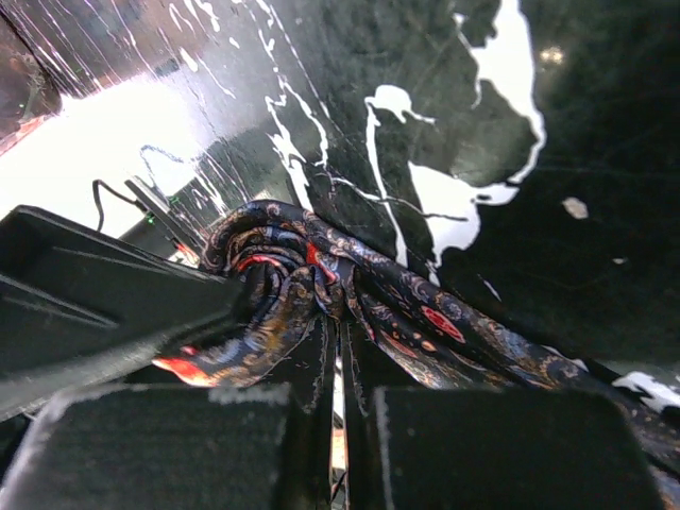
<question>Find the distance between the point at (513,43) and the camera. Roughly is fine.</question>
<answer>4 centimeters</answer>
<question>If you measured straight from the point at (507,312) to the point at (243,143) with a ruler, what would you get? Roughly is fine.</question>
<answer>8 centimeters</answer>
<question>Distance of the point at (435,315) from the lens? Roughly is fine.</question>
<answer>10 centimeters</answer>
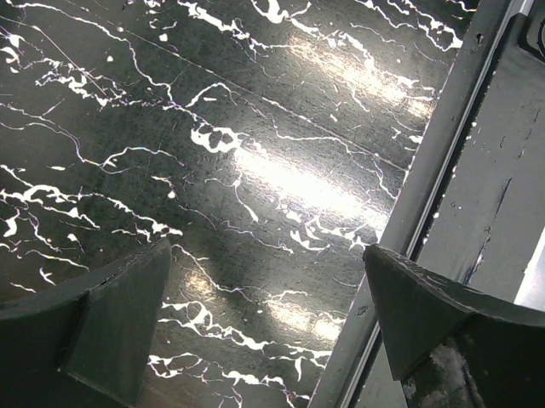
<question>Find the distance between the point at (334,31) and the camera. Roughly is fine.</question>
<answer>31 centimeters</answer>
<question>If you measured straight from the point at (226,38) to the point at (110,206) with a ruler, what would you get? Roughly is fine.</question>
<answer>18 centimeters</answer>
<question>Distance of the point at (121,326) from the lens? Roughly is fine.</question>
<answer>10 centimeters</answer>
